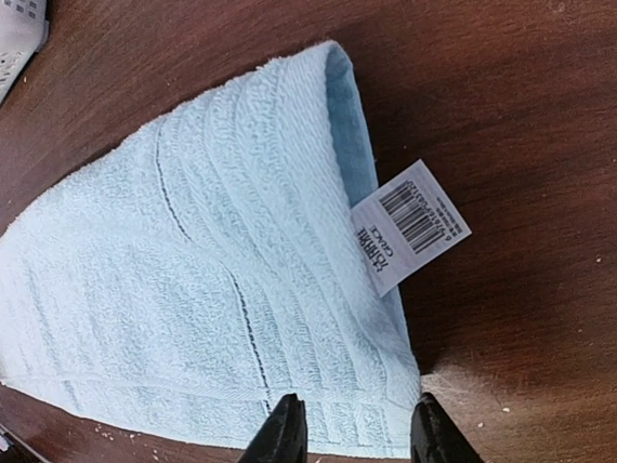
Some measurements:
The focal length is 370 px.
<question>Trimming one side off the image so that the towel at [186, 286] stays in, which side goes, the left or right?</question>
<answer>right</answer>
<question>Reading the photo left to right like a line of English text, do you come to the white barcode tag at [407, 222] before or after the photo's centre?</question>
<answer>after</answer>
